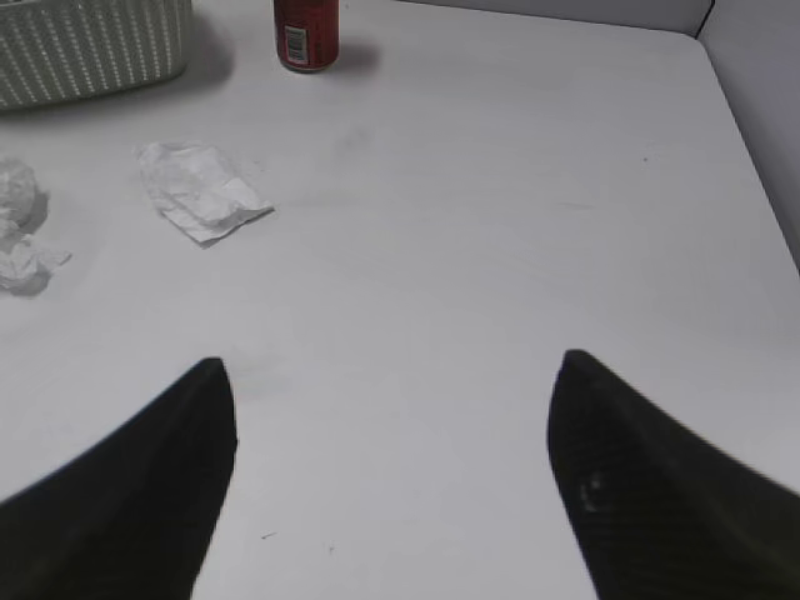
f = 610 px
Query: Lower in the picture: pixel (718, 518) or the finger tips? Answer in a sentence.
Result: Pixel (718, 518) is lower in the picture.
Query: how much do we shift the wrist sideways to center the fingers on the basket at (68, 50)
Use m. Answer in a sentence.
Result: To line the gripper up with the basket at (68, 50), it needs to move 0.223 metres to the left.
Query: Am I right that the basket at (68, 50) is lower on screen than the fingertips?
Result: No.
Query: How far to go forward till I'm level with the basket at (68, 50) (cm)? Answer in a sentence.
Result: In the gripper's forward direction, the gap from the tips to the basket at (68, 50) measures 36.8 centimetres.
